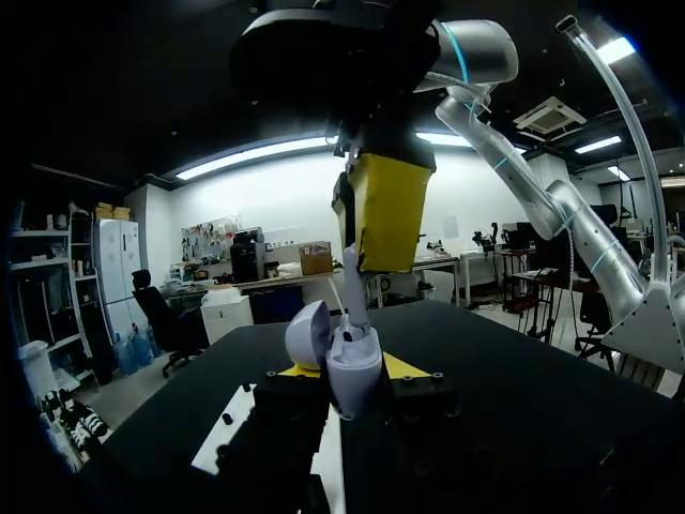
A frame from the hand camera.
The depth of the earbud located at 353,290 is 8.3 cm.
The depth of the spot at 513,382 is 22.1 cm.
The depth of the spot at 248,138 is 250.8 cm.
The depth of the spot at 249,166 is 293.7 cm.
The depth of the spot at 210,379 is 31.3 cm.
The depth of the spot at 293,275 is 247.9 cm.
